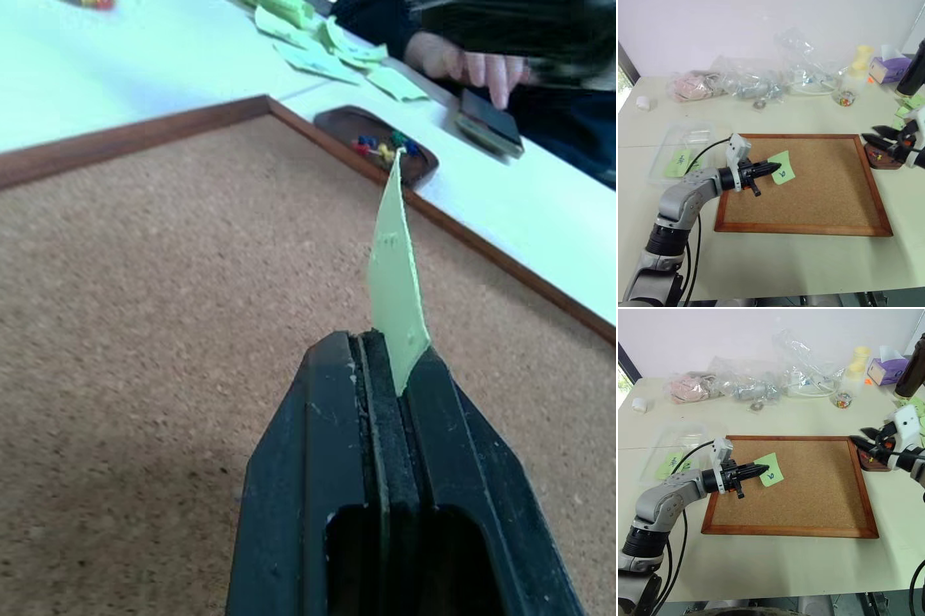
Question: Depth reading at the spot at pixel (481,445)? (Unit: centimetres)
Answer: 6.6

Question: Between the spot at pixel (286,211) and the small dark wooden tray at (378,128), what's closest to the camera?
Answer: spot at pixel (286,211)

Question: distance from camera to the spot at pixel (150,134)? (Unit: centimetres)
Answer: 27.4

Question: From where this photo was taken, how far away is the spot at pixel (153,322)? (Unit: centimetres)
Answer: 18.4

Question: how far away is the spot at pixel (87,463) from the camera in this shot
(Unit: centimetres)
Answer: 13.9

Question: Relative to the camera, is the spot at pixel (410,133) farther off than the spot at pixel (119,319)?
Answer: yep

